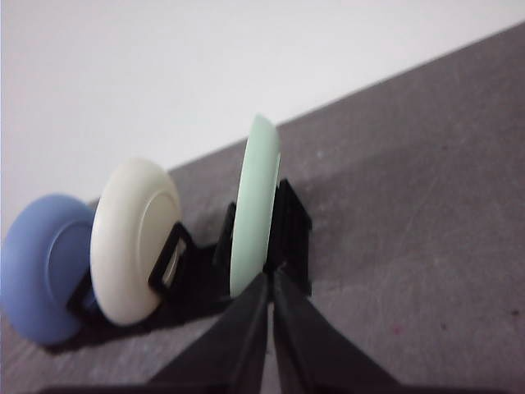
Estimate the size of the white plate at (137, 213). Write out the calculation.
Physical size ≈ 18.1 cm
Opposite edges: (111, 320), (151, 163)
Size in pixels = √((151 - 111)² + (320 - 163)²) = 162 px
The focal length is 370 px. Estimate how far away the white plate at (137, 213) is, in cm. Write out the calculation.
Depth = focal length × physical size / size in pixels = 370 × 18.1 / 162 = 41.3 cm
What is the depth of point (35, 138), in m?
0.880
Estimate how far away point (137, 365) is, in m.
0.436
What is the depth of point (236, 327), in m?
0.087
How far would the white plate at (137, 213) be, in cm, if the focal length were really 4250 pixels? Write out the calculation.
Depth = focal length × physical size / size in pixels = 4250 × 18.1 / 162 = 474.8 cm
